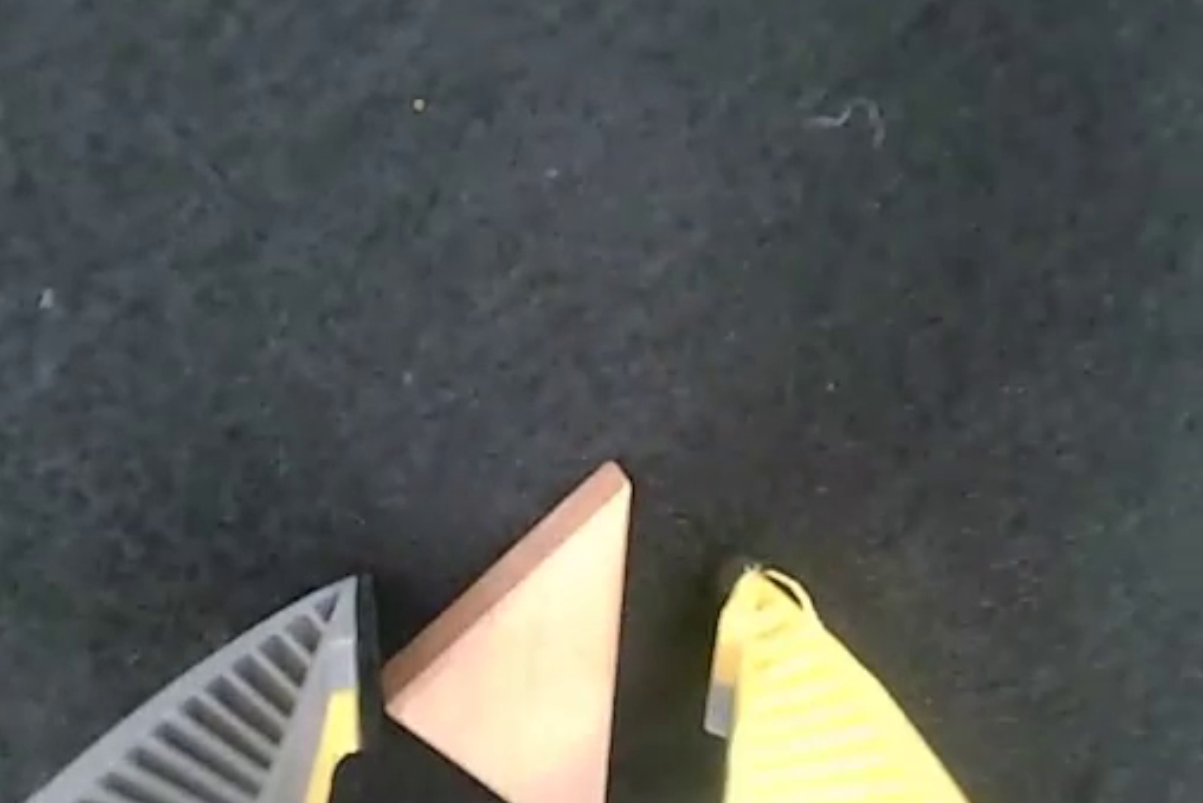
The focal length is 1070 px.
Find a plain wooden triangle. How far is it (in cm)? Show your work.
Location: (519, 673)
Edges: (406, 647), (616, 665)
Size in the image = sqrt((616 - 406)^2 + (665 - 647)^2) = 211 px
Actual size ≈ 2.6 cm
Distance = focal length * actual size / size in the image = 1070 * 2.6 / 211 = 13.2 cm
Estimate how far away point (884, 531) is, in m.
0.137
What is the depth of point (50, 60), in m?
0.105
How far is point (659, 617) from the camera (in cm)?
13.5
